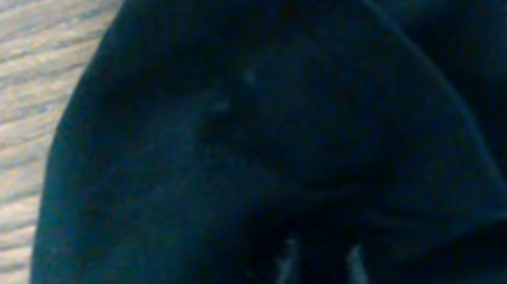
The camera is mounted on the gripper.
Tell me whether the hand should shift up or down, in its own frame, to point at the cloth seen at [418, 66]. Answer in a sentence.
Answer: In the gripper frame, the vertical direction toward the cloth seen at [418, 66] is up.
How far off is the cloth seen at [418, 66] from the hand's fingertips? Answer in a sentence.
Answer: The cloth seen at [418, 66] lies roughly 4.7 cm from the fingertips.
